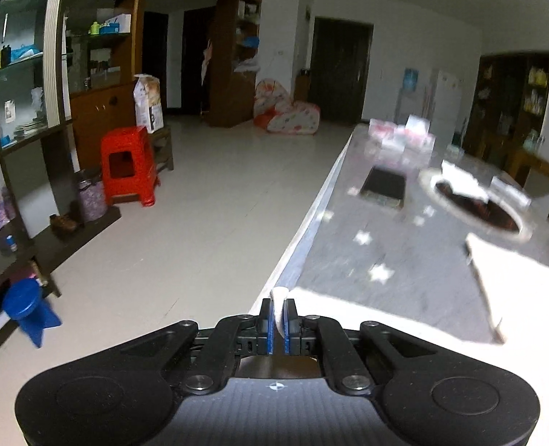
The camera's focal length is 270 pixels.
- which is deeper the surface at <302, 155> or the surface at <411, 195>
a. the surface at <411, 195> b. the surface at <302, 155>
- b. the surface at <302, 155>
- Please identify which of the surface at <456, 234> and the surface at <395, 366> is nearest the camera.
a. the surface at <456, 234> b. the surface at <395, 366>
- b. the surface at <395, 366>
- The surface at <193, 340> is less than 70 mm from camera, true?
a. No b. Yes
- a. No
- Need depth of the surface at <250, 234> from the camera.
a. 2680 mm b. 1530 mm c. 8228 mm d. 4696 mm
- b. 1530 mm
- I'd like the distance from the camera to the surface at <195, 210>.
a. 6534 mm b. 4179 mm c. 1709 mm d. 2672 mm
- c. 1709 mm
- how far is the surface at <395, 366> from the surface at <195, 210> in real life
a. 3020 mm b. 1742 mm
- b. 1742 mm
